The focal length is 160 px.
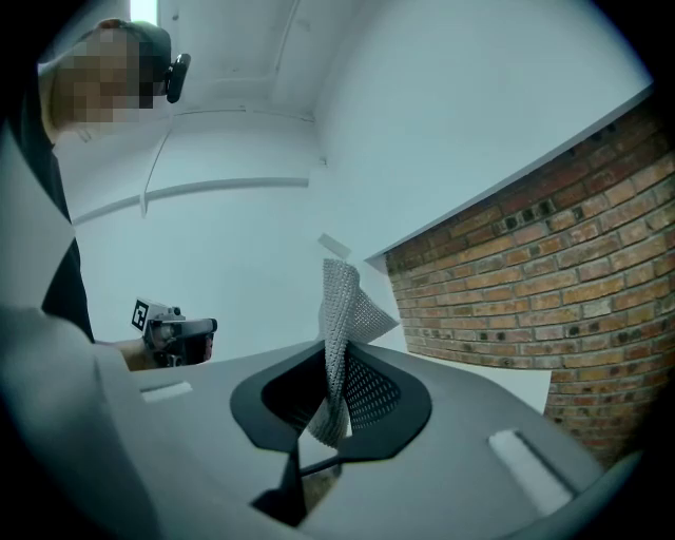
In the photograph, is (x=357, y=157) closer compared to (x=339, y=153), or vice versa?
(x=357, y=157)

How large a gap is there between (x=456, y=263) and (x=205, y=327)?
85.4 centimetres

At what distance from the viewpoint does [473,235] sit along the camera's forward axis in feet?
1.71

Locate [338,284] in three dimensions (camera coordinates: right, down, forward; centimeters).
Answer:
(0.0, 1.2, 9.9)

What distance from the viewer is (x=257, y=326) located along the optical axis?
77.1cm

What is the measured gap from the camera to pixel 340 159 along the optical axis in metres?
1.04

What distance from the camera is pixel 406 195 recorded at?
2.041 ft

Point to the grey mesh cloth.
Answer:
[345, 301]

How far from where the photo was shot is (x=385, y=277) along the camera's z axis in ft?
3.38

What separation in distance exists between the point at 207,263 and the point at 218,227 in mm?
234

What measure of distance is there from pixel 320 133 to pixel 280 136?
39.4cm

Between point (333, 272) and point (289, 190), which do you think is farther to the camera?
point (289, 190)

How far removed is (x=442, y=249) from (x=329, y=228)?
0.66 meters

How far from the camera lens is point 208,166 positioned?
836mm

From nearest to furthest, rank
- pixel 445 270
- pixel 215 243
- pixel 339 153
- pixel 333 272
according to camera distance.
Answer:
pixel 333 272
pixel 445 270
pixel 215 243
pixel 339 153

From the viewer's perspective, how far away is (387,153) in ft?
2.15

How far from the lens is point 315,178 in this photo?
109.6 centimetres

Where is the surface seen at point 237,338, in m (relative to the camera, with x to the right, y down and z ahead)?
(-0.533, 0.386, 0.715)
